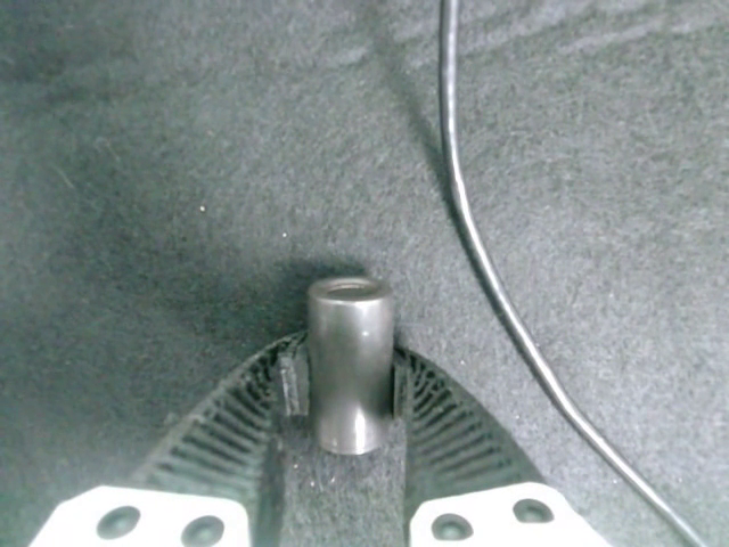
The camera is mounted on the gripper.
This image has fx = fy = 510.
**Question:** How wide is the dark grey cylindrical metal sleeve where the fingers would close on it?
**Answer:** 1.8 cm.

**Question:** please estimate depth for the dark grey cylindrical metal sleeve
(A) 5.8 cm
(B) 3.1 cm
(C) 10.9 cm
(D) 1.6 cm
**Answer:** C

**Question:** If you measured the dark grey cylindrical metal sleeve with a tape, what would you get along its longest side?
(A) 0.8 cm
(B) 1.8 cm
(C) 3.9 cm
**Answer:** C

